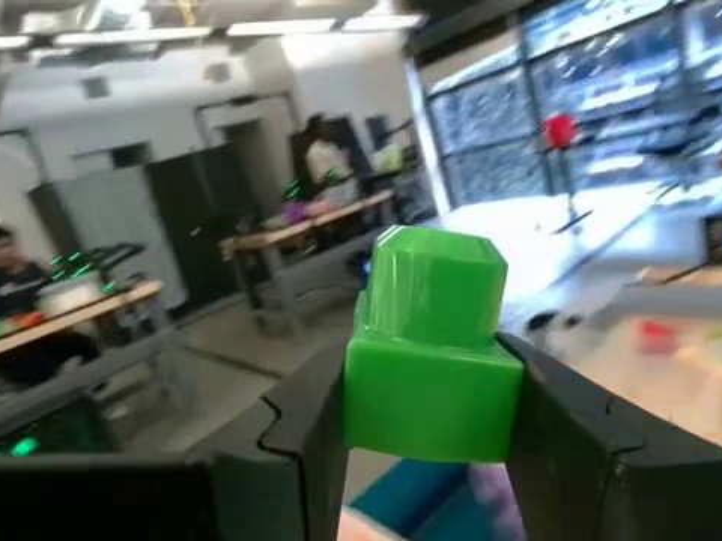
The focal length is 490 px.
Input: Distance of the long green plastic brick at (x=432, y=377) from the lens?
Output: 85 mm.
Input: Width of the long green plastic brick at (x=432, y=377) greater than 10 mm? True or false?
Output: True.
